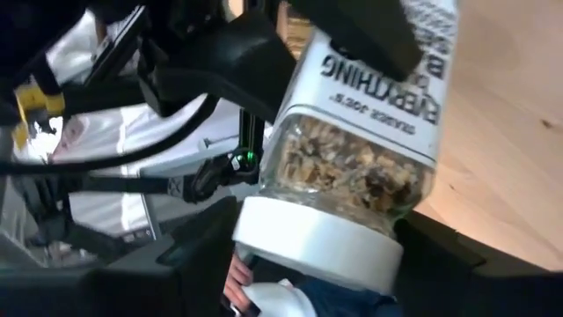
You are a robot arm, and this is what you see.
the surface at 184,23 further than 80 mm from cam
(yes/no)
yes

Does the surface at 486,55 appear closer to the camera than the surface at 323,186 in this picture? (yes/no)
no

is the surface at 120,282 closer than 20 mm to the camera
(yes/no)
no

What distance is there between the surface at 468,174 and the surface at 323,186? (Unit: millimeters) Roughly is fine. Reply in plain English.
distance from the surface at 468,174 to the surface at 323,186 is roughly 169 mm

